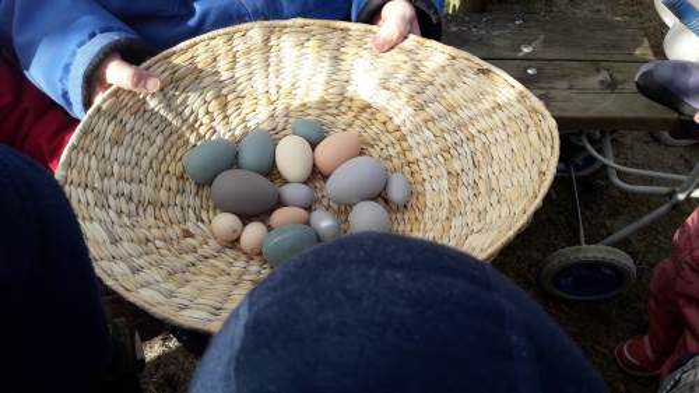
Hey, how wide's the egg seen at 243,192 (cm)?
5.0 cm
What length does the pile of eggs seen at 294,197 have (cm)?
25.7 cm
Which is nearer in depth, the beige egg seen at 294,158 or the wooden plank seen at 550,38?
the beige egg
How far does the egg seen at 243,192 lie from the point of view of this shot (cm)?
120.7 cm
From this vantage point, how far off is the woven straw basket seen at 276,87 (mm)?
1308 mm
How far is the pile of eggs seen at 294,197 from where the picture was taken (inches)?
48.9 in
